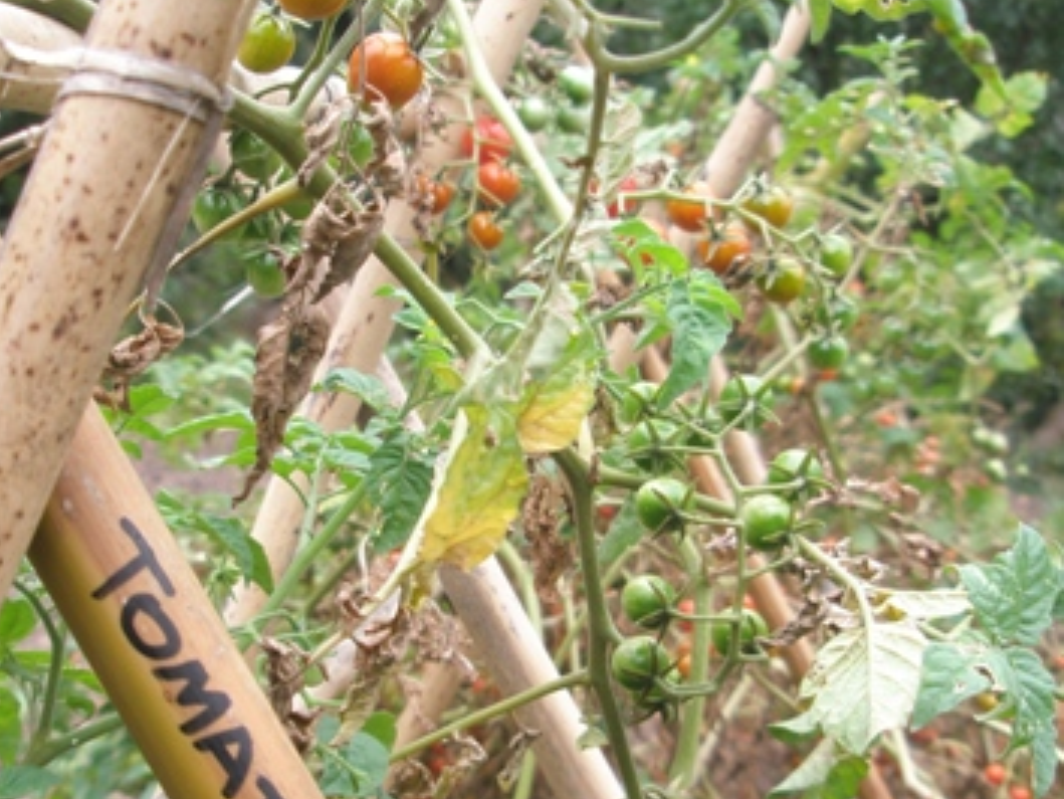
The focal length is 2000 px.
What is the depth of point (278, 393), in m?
0.52
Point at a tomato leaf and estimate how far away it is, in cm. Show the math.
Location: (471, 492)
Opposite edges: (426, 568), (507, 411)
Span in pixels = sqrt((507 - 426)**2 + (568 - 411)**2) = 177 px
Actual span ~ 4.5 cm
Depth = focal length * actual span / span in pixels = 2000 * 4.5 / 177 = 50.8 cm
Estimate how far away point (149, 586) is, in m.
0.50
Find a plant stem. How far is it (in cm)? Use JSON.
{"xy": [601, 637], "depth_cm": 60.5}
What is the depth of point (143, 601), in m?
0.50
